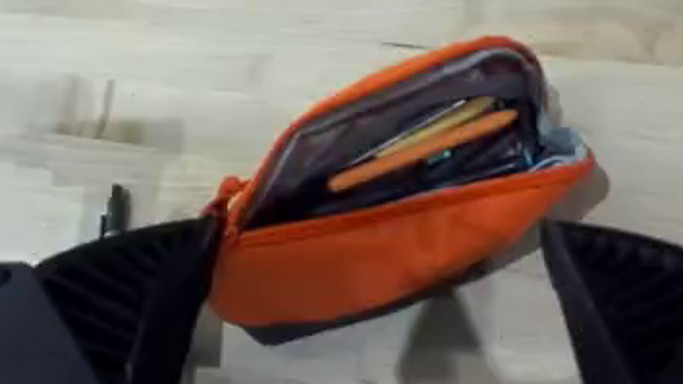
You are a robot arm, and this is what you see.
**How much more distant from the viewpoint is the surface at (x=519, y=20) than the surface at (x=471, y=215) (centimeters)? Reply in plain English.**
Along the depth axis, the surface at (x=519, y=20) lies beyond the surface at (x=471, y=215) by 9.1 cm.

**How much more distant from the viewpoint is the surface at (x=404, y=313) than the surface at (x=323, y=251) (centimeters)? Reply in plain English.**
Along the depth axis, the surface at (x=404, y=313) lies beyond the surface at (x=323, y=251) by 6.0 cm.

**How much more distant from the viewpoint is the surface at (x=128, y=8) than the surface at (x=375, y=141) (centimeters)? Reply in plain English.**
Along the depth axis, the surface at (x=128, y=8) lies beyond the surface at (x=375, y=141) by 16.7 cm.

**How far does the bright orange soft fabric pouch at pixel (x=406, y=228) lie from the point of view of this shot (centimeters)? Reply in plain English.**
The bright orange soft fabric pouch at pixel (x=406, y=228) has a depth from the camera of 35.0 cm.

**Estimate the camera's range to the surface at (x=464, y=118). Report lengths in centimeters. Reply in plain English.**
From the lens, the surface at (x=464, y=118) is about 37.9 cm away.

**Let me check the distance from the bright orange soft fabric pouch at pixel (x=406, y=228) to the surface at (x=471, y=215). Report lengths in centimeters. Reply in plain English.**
The 3D distance between the bright orange soft fabric pouch at pixel (x=406, y=228) and the surface at (x=471, y=215) comes to 3.3 cm.

